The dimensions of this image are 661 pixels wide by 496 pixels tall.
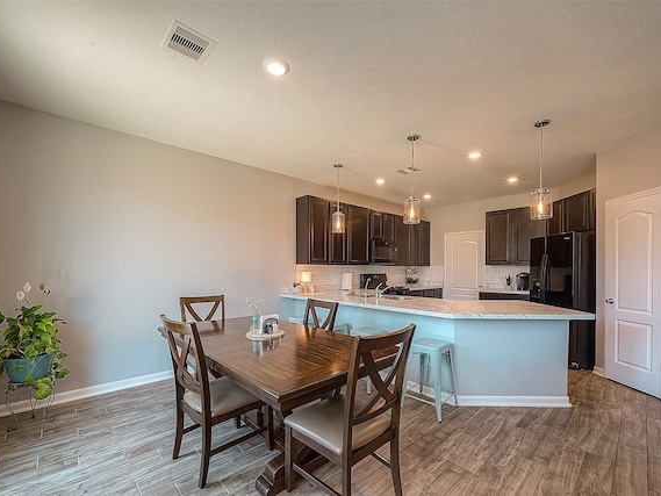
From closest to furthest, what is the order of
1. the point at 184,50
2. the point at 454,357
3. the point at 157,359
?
1. the point at 184,50
2. the point at 454,357
3. the point at 157,359

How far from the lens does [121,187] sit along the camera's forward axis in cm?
328

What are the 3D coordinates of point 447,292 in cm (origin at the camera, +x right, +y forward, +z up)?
(268, 682, -100)

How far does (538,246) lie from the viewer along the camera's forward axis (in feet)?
14.8

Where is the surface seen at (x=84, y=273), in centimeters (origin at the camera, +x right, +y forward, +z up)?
(-240, 305, -25)

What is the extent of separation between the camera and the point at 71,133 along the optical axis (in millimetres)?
3015

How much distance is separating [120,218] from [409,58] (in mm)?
3152

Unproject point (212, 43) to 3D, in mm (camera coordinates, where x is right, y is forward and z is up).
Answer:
(-734, 1920, 1276)

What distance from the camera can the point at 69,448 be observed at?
2.21m

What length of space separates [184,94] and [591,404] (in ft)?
15.0

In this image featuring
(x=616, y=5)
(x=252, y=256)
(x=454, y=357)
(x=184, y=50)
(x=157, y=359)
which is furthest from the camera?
(x=252, y=256)

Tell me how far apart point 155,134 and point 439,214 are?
5781mm

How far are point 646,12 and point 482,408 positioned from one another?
301 cm

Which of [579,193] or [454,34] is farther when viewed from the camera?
[579,193]

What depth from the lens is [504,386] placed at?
2843 mm

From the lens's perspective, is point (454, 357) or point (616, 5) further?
point (454, 357)

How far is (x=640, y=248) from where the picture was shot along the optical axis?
10.2 feet

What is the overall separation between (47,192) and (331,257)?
3386mm

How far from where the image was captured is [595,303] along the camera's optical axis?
3.72m

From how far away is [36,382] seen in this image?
2.37 m

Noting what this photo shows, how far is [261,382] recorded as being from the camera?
58.8 inches

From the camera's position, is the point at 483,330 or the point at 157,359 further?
the point at 157,359

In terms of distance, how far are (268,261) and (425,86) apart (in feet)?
10.0
